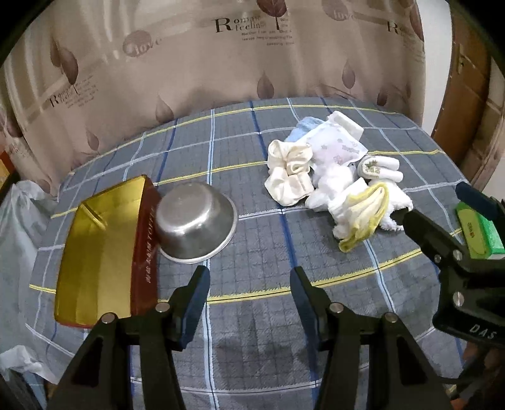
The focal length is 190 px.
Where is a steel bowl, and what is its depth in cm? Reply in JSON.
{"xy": [197, 218], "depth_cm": 22.2}
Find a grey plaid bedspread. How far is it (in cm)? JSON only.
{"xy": [249, 356], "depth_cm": 15.6}
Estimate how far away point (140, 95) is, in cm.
37.8
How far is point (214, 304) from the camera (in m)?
0.196
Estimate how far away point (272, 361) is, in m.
0.151
